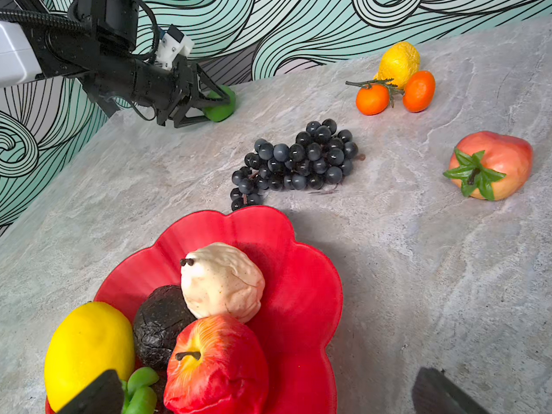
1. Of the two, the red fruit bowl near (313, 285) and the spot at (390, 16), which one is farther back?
spot at (390, 16)
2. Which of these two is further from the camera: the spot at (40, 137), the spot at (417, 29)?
spot at (40, 137)
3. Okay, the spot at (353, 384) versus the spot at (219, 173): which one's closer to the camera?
spot at (353, 384)
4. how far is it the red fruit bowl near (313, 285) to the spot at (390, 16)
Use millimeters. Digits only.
468
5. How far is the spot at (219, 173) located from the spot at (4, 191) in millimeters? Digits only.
519
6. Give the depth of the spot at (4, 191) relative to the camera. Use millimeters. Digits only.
603
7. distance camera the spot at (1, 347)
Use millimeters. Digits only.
361
